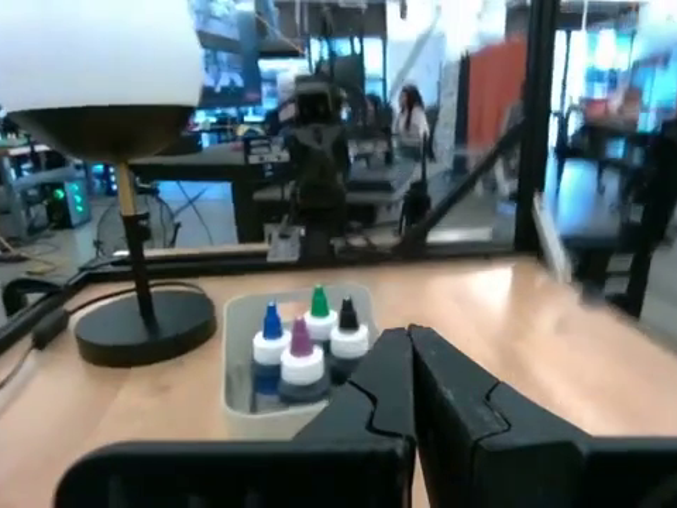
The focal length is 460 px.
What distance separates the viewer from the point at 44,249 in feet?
11.380

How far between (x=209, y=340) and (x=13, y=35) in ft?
1.102

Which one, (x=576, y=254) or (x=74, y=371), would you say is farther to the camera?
(x=576, y=254)

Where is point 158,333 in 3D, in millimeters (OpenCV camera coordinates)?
(-193, 86, 498)

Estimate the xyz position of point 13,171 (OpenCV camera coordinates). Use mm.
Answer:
(-2486, -631, 3591)

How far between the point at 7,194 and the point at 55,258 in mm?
750

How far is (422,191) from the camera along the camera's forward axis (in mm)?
866

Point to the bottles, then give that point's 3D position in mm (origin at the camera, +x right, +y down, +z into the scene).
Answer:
[305, 340], at (-21, 55, 292)

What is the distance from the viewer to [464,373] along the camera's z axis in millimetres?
76

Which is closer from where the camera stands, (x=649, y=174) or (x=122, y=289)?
(x=122, y=289)

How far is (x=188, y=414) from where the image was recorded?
40.4 centimetres

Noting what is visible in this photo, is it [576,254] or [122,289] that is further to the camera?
[576,254]

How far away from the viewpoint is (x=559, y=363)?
17.77 inches

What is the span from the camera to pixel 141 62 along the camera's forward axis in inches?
16.48

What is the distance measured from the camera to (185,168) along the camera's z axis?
3.810 ft

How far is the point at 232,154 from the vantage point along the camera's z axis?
1.217m

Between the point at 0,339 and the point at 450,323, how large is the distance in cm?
51.0

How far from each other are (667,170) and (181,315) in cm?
79.7
